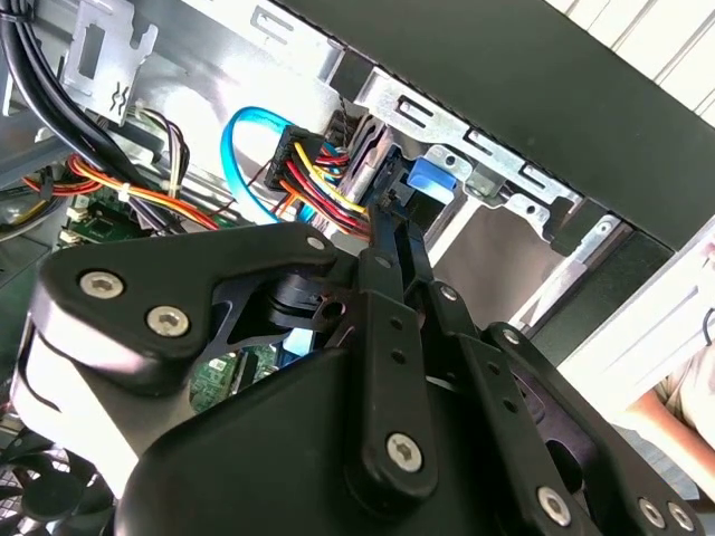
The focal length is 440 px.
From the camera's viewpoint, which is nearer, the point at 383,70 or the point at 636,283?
the point at 383,70

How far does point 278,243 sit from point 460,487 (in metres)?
0.06

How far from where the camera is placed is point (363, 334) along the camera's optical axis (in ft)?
0.29

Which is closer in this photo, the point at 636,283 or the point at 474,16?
the point at 474,16

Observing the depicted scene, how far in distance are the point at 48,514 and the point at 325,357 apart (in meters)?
0.35

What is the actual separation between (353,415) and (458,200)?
113mm

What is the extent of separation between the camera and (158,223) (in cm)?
25.2

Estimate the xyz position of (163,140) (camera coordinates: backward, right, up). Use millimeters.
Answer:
(-303, -133, 87)

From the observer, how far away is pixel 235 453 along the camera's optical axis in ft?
0.20

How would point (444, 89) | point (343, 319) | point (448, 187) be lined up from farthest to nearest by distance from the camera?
point (448, 187)
point (444, 89)
point (343, 319)

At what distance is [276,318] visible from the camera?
0.11 metres

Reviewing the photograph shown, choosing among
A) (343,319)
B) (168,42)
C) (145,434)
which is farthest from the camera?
(168,42)

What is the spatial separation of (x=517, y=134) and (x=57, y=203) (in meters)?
0.31

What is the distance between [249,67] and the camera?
0.28 metres

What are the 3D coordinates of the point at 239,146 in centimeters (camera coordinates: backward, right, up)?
(-31.1, -8.2, 8.4)

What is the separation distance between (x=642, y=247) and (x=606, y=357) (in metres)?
0.30

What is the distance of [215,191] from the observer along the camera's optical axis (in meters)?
0.33

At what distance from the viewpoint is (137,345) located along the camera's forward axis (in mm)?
66

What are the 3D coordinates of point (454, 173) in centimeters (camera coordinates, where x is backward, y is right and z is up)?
(-15.5, 3.4, 3.2)

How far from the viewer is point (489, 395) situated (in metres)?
0.09

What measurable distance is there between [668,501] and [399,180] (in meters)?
0.12

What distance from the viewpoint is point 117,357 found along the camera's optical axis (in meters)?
0.07

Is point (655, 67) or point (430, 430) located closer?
point (430, 430)
